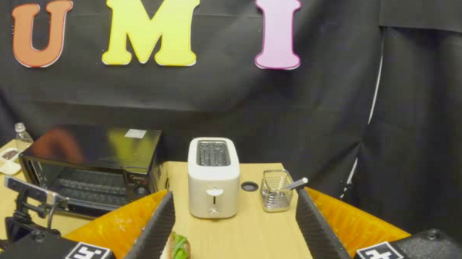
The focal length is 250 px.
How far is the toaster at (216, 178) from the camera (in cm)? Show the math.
True size ≈ 11.3 cm
Endpoints: (188, 178), (239, 178)
Apparent size = 239 - 188 = 51 px
Distance = focal length * true size / apparent size = 250 * 11.3 / 51 = 55.4 cm
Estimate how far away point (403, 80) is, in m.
0.769
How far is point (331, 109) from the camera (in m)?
0.928
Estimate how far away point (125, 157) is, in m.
0.489
